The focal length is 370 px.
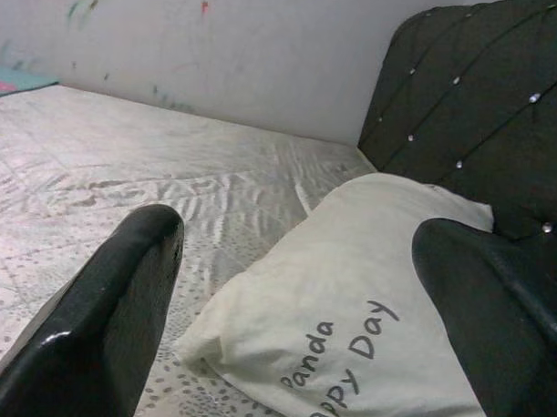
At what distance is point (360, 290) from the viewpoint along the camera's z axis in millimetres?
379

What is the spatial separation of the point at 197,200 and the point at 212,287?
0.916 feet

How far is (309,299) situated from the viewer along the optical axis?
0.380 m

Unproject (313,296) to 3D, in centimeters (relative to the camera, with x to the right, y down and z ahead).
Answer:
(3.6, 8.9, 38.1)

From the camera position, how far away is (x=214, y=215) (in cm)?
73.1

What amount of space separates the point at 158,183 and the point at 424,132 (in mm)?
701

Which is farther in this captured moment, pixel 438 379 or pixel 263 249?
pixel 263 249

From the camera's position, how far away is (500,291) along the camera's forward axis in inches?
2.70

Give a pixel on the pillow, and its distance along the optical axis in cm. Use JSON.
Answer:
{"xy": [365, 307], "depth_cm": 36.5}

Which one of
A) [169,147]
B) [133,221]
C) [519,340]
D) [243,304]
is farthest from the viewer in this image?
[169,147]

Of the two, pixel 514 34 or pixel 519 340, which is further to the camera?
pixel 514 34

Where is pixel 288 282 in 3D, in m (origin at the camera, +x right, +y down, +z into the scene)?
(0.011, 0.079, 0.401)

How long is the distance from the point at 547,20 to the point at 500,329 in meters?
0.870

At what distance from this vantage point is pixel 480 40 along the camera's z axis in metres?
0.855

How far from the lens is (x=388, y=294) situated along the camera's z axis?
374 mm

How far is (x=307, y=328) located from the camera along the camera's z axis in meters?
0.360

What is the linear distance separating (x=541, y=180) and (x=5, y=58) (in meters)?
1.632

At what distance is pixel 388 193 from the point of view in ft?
2.038
